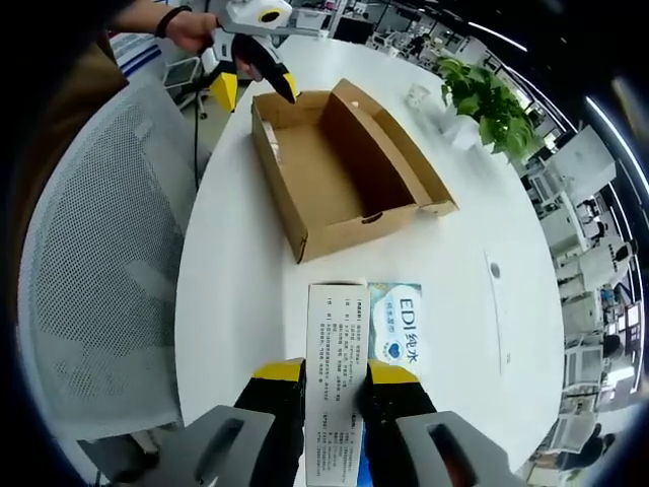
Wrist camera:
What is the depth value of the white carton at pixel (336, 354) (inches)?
Somewhere near 3.5 in.

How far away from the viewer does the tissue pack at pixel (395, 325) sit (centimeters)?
I'd estimate 21.6 cm.

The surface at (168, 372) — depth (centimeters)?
Roughly 18.3 cm.

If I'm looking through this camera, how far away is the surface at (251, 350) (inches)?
8.9 in or so.

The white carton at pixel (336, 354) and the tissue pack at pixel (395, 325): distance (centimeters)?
~14.4 cm

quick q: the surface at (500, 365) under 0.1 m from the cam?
no

